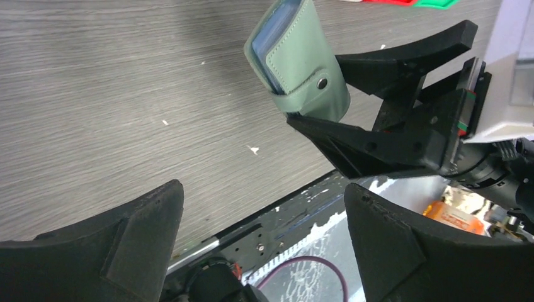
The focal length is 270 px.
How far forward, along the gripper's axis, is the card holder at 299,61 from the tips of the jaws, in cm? About 9.4 centimetres along the axis.
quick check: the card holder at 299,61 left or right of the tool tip The card holder at 299,61? right.
